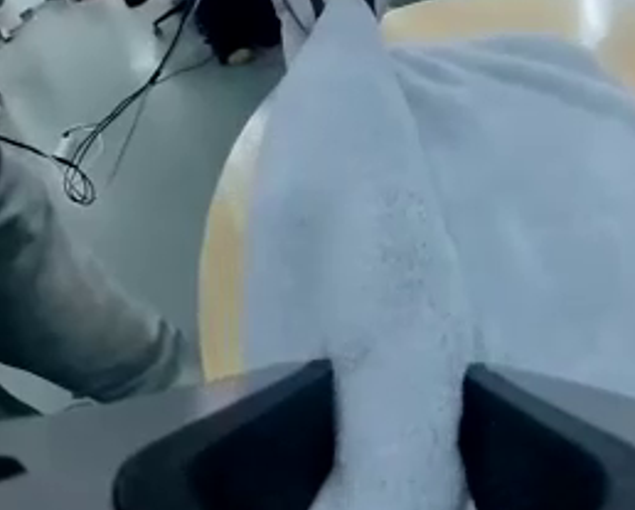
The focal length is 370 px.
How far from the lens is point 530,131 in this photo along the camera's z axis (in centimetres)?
19.4

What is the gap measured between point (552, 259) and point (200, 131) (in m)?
1.723

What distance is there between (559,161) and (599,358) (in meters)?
0.115

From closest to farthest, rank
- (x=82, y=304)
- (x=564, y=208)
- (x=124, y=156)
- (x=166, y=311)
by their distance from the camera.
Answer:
(x=564, y=208) < (x=82, y=304) < (x=166, y=311) < (x=124, y=156)

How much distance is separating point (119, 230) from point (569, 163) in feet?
5.142

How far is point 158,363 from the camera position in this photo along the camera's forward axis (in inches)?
19.13

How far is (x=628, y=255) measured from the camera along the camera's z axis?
0.464 feet

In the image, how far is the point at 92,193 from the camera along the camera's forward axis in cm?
158.4

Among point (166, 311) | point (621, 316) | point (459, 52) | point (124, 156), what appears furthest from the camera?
point (124, 156)

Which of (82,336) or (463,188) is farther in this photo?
(82,336)

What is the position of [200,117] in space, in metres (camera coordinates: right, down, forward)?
(-0.577, -0.636, 1.703)

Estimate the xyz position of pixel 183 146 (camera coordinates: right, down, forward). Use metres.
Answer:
(-0.611, -0.463, 1.615)

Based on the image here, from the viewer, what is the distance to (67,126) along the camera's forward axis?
1913 mm

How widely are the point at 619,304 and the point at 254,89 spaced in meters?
1.866

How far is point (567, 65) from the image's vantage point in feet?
0.717

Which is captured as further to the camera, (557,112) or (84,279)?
(84,279)

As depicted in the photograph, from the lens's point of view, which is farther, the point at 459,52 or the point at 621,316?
the point at 459,52

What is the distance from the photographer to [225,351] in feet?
0.547

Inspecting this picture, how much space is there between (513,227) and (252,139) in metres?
0.173

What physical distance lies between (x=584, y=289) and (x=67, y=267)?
43.9 centimetres

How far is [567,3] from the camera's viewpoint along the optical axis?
29.0cm

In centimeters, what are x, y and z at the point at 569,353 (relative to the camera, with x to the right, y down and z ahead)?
(10.1, 4.5, 13.1)

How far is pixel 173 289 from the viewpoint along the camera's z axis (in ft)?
4.148
